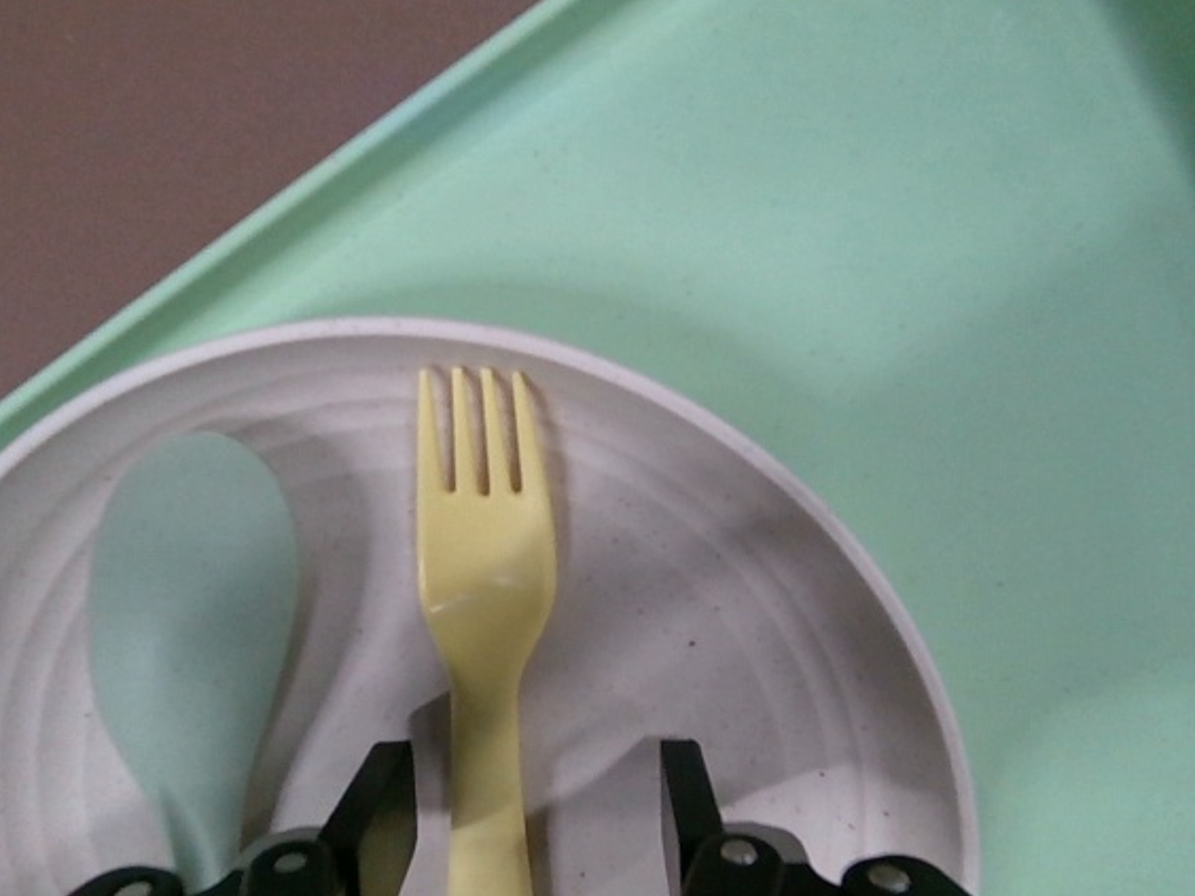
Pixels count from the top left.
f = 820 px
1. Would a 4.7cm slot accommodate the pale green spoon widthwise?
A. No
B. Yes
B
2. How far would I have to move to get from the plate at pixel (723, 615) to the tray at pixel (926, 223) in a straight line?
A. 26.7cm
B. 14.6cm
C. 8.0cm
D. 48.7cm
C
